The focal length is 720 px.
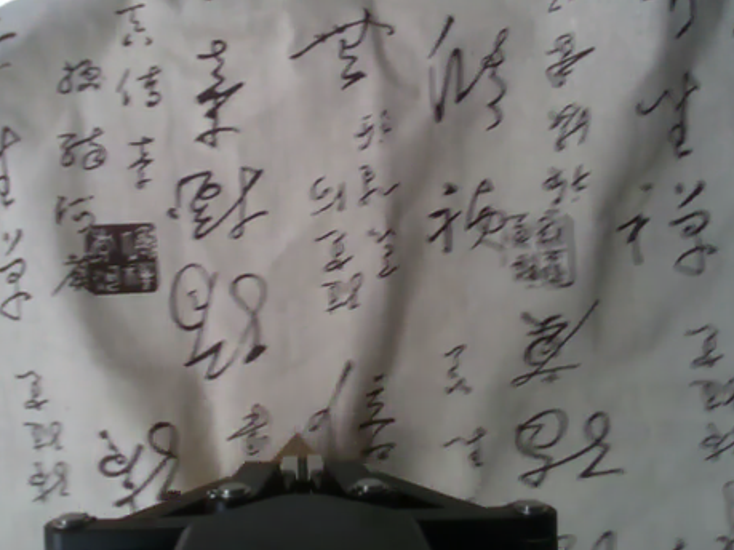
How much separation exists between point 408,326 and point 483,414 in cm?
5.1

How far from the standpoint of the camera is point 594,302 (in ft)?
1.055

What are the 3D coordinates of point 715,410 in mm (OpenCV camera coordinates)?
(149, 58, 324)

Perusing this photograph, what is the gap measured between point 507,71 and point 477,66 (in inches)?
0.52

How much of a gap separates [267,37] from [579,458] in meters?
0.228

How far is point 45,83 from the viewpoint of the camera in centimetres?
31.1

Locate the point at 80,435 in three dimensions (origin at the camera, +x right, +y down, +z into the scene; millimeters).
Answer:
(-128, 72, 316)

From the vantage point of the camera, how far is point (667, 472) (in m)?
0.324

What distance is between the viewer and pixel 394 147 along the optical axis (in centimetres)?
31.6

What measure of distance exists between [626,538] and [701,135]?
0.176 metres

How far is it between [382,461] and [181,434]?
9.0cm

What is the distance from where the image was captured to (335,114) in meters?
0.314

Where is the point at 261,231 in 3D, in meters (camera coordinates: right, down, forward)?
(-0.047, -0.020, 0.318)

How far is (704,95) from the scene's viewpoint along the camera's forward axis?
32.2 cm

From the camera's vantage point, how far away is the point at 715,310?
324 mm

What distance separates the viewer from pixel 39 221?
314 millimetres

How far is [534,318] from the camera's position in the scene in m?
0.321

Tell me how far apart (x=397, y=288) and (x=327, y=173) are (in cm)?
5.9
